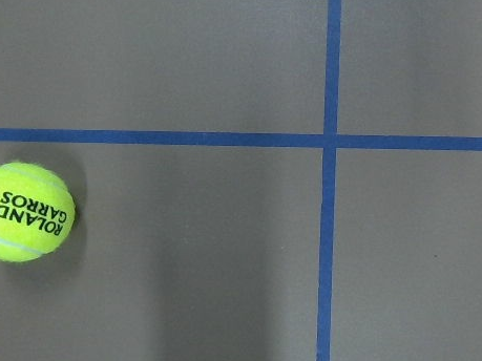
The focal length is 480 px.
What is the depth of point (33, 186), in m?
0.324
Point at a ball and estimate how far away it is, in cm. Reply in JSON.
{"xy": [23, 209], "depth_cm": 31.7}
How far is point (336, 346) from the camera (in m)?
0.368
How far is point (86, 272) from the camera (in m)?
0.376
